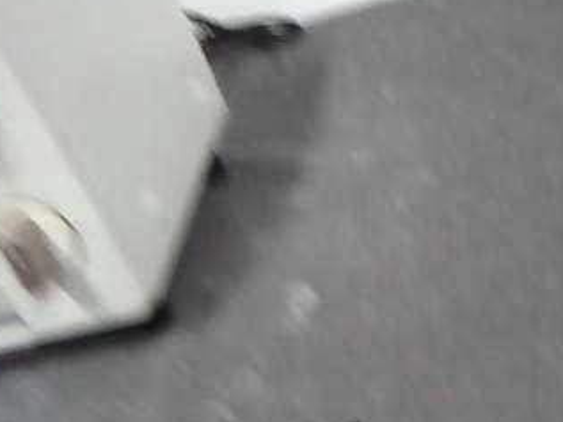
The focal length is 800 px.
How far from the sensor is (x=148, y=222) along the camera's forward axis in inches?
15.00

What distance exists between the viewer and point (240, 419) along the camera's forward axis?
12.97 inches

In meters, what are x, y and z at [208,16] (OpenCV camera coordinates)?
(-0.064, -0.172, 0.729)

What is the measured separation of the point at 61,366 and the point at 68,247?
84mm

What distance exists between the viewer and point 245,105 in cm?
61.0

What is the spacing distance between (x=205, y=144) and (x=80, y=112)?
13.5cm

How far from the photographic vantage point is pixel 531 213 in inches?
14.89

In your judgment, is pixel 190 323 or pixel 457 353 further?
pixel 190 323

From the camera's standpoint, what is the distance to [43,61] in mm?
328

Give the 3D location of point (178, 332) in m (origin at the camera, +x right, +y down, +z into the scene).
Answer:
(-0.051, 0.060, 0.396)

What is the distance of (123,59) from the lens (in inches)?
15.56

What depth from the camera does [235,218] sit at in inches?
18.60

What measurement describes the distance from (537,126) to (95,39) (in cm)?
23.9

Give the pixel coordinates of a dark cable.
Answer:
(245, 29)

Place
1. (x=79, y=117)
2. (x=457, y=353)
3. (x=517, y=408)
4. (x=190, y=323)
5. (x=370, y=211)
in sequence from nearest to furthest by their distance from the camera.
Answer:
(x=517, y=408) < (x=457, y=353) < (x=79, y=117) < (x=190, y=323) < (x=370, y=211)

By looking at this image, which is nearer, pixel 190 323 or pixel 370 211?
pixel 190 323

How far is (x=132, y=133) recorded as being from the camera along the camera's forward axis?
387mm

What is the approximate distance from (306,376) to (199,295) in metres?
0.10
